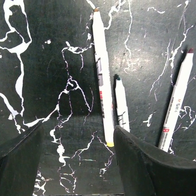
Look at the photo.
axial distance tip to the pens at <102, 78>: 2.6 cm
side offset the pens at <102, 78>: Right 2.0 cm
